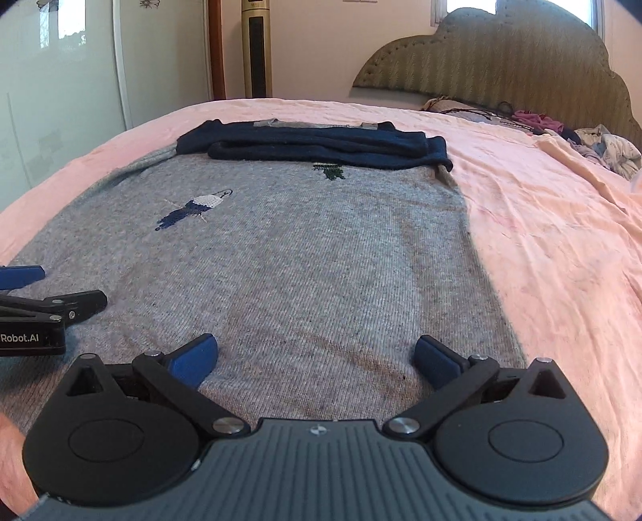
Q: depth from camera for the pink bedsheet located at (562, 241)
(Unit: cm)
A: 21.5cm.
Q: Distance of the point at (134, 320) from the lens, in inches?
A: 5.4in.
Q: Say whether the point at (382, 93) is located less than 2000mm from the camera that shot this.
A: Yes.
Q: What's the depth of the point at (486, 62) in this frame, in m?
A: 1.006m.
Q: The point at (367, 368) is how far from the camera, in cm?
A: 12.1cm.
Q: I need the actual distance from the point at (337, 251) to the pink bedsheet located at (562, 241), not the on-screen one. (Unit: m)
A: 0.226m.
